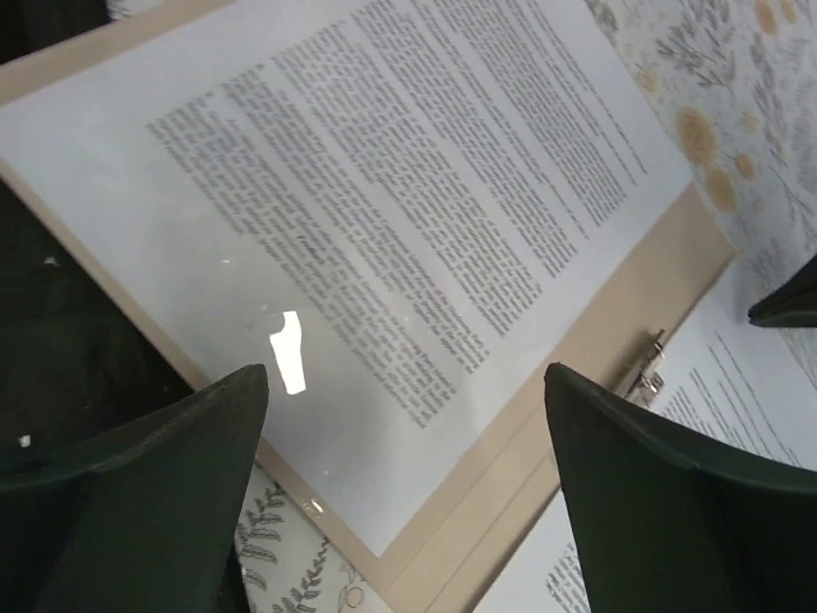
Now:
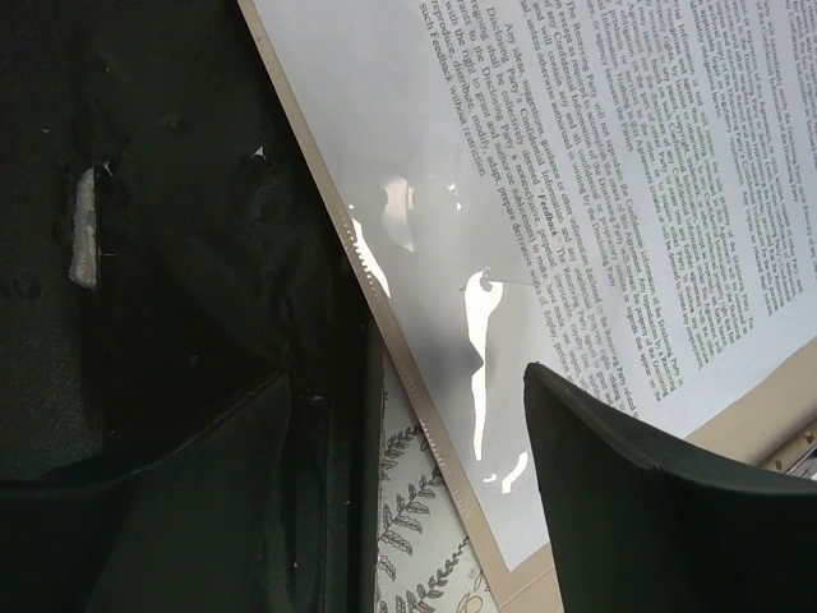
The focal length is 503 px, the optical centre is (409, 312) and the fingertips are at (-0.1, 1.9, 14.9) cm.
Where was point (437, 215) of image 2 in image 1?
[209, 275]
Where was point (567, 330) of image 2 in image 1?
[361, 335]
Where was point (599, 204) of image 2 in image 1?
[356, 230]
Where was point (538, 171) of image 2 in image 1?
[290, 219]
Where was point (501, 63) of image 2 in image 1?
[232, 148]
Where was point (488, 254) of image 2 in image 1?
[264, 293]
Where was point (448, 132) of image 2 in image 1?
[199, 209]
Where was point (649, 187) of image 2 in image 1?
[398, 205]
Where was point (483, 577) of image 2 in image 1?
[354, 569]
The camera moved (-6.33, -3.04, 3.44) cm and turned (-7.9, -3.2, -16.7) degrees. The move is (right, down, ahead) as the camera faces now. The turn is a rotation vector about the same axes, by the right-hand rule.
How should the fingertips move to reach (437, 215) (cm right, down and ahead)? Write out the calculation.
Match in image 1: (209, 275)
Lens distortion: small
Corrected for the turn = (209, 275) rotated by (7.9, 3.2, 16.7) degrees = (265, 154)
Parallax in x = 265 - 437 = -172 px
Pixels from centre = 265 - 409 = -144 px
Depth = (focal length * move right - pixels from centre * move ahead) / parallax = (503 * (-6.33) - (-144) * 3.44) / (-172) = (-3183.99 - (-495.36)) / (-172) = -2688.63 / (-172) = 15.6 cm
Right of the camera = (x - centre x) * depth / focal length = (437 - 409) * 15.6 / 503 = 0.9 cm
Down from the camera = (y - centre y) * depth / focal length = (215 - 312) * 15.6 / 503 = -3.0 cm
Offset = (right, down, depth) - fingertips = (0.9, -3.0, 15.6) - (-0.1, 1.9, 14.9) = (1.0, -4.9, 0.7) cm
Between the fingers? no
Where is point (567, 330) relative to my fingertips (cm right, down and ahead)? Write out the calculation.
Match in image 1: (361, 335)
Lens distortion: small
Corrected for the turn = (361, 335) rotated by (7.9, 3.2, 16.7) degrees = (394, 256)
Parallax in x = 394 - 567 = -173 px
Pixels from centre = 394 - 409 = -15 px
Depth = (focal length * move right - pixels from centre * move ahead) / parallax = (503 * (-6.33) - (-15) * 3.44) / (-173) = (-3183.99 - (-51.6)) / (-173) = -3132.39 / (-173) = 18.1 cm
Right of the camera = (x - centre x) * depth / focal length = (567 - 409) * 18.1 / 503 = 5.7 cm
Down from the camera = (y - centre y) * depth / focal length = (330 - 312) * 18.1 / 503 = 0.6 cm
Offset = (right, down, depth) - fingertips = (5.7, 0.6, 18.1) - (-0.1, 1.9, 14.9) = (5.8, -1.3, 3.2) cm
Between the fingers? no
